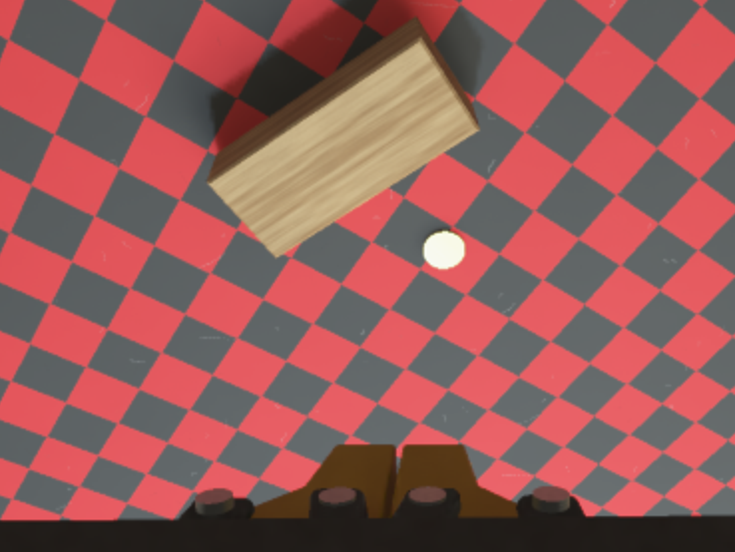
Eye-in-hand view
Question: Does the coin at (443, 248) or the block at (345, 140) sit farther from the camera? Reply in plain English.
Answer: Between the coin at (443, 248) and the block at (345, 140), the more distant from the lens is the coin.

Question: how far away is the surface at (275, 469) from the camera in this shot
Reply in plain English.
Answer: The distance from the camera to the surface at (275, 469) is 444 mm.

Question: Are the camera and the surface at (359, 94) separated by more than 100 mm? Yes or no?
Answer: yes

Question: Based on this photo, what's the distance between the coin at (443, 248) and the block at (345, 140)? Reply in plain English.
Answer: The direct distance between the coin at (443, 248) and the block at (345, 140) works out to 79 mm.

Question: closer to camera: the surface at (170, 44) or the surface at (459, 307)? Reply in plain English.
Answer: Depth-wise, of the surface at (170, 44) and the surface at (459, 307), the nearer is the surface at (170, 44).

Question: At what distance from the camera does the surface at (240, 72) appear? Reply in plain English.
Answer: The camera sees the surface at (240, 72) at a depth of 331 mm.

